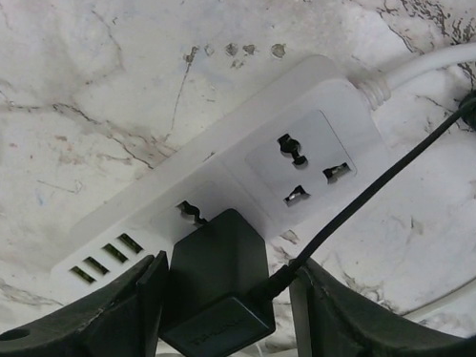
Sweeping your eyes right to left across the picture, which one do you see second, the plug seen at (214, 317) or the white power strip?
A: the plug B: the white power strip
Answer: A
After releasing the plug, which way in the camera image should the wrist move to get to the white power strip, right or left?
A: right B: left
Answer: A
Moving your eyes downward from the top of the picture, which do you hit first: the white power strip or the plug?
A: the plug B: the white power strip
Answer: B
